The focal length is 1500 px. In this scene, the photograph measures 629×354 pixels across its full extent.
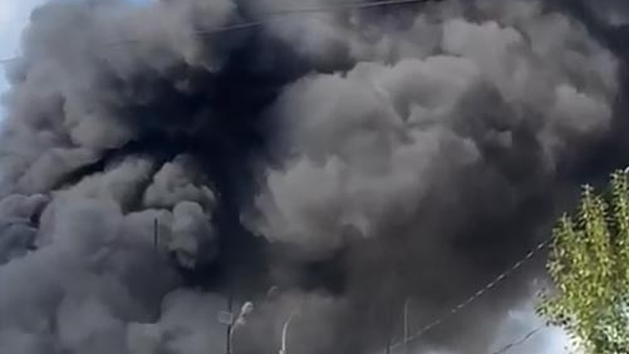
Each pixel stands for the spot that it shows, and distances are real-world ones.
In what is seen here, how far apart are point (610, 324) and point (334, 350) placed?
16.3 m

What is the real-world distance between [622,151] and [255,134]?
21.2 feet

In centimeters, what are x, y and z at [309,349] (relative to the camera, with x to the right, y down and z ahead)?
(-8, 289, 2497)

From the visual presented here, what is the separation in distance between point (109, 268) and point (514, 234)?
6898mm

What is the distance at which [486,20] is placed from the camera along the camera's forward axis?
2596 centimetres

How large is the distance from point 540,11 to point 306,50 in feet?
14.6

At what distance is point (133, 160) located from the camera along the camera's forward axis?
24535mm

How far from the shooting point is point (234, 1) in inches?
927

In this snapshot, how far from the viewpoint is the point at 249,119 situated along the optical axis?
25126mm

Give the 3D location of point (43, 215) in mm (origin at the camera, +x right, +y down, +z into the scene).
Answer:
(-4104, 578, 22532)

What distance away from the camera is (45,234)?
23.0 m

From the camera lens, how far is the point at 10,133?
59.8 ft

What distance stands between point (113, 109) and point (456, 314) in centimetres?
655

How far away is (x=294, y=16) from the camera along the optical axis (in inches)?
953

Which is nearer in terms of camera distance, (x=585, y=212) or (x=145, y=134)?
(x=585, y=212)

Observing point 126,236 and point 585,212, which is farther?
point 126,236

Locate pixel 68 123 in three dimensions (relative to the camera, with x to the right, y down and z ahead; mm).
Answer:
(-3545, -768, 21523)

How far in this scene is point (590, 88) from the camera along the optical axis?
26.2m

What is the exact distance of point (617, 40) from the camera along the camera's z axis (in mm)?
26624

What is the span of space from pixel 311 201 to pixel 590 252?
604 inches

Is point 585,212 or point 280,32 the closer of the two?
point 585,212
